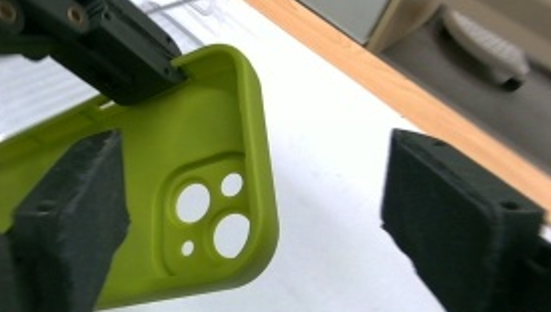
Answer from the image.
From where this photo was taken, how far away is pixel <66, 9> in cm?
10.9 cm.

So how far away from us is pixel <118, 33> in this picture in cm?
12.3 cm.

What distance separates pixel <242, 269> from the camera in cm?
11.0 cm.

